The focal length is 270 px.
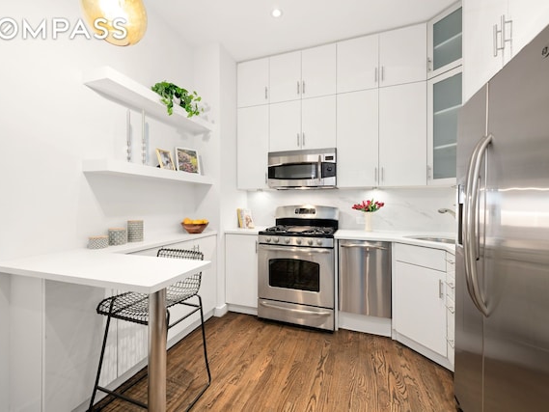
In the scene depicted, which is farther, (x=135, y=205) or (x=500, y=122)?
(x=135, y=205)

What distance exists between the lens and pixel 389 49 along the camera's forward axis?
2757 mm

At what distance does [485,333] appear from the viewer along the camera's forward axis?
47.5 inches

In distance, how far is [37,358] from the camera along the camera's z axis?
49.0 inches

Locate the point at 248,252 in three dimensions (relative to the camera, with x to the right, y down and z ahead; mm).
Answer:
(-285, 498, 2879)

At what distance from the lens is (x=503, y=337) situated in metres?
1.06

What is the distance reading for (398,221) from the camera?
9.82 feet

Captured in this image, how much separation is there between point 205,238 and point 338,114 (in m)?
1.92

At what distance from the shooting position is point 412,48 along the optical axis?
269cm

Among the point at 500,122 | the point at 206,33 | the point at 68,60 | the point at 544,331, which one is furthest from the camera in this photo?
the point at 206,33

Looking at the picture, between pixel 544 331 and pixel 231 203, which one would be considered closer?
pixel 544 331

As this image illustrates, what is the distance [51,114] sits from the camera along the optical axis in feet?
5.20

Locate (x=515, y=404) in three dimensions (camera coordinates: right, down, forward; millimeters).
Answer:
(853, 706, 992)

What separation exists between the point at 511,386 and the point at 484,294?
0.32m

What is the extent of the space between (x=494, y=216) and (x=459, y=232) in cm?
43

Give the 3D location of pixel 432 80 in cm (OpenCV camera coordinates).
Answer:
(147, -117, 258)

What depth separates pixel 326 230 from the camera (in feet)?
9.43

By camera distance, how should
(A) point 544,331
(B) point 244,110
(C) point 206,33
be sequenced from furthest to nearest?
1. (B) point 244,110
2. (C) point 206,33
3. (A) point 544,331

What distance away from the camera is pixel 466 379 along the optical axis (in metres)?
1.44

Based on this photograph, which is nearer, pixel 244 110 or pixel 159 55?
pixel 159 55

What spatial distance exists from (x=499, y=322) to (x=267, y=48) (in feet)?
10.3

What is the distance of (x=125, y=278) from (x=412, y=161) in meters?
2.64

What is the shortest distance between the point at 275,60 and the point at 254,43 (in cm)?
31
